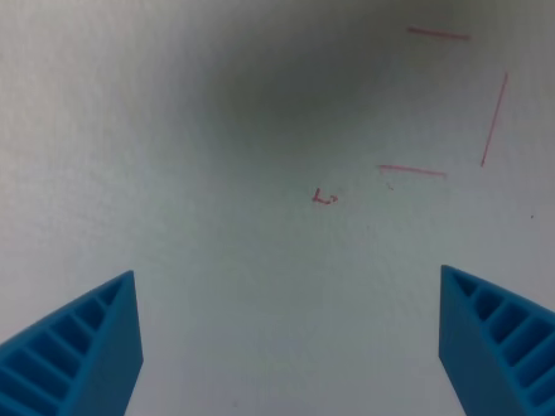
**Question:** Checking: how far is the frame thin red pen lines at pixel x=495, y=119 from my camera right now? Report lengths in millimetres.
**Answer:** 401mm.

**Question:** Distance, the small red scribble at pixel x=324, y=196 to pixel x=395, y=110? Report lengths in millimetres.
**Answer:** 59mm.

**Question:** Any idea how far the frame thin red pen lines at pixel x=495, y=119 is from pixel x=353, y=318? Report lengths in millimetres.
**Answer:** 138mm.

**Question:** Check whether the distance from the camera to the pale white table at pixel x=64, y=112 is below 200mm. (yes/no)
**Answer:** No.

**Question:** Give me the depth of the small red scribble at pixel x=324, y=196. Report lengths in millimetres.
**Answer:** 416mm.

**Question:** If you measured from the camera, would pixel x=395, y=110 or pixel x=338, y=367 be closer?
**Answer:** Pixel x=395, y=110.

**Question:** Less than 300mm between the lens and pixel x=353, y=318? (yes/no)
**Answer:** No.

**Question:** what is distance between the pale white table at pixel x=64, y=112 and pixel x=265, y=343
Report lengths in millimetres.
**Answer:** 174mm.

